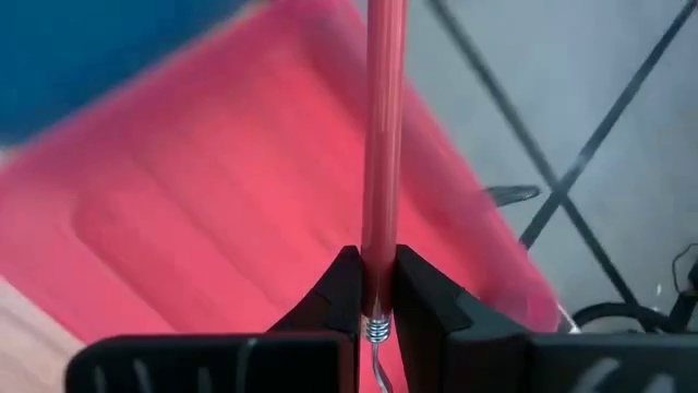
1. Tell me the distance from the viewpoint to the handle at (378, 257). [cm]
9.4 cm
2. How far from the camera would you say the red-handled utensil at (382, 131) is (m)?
0.090 m
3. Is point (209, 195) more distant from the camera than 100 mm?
yes
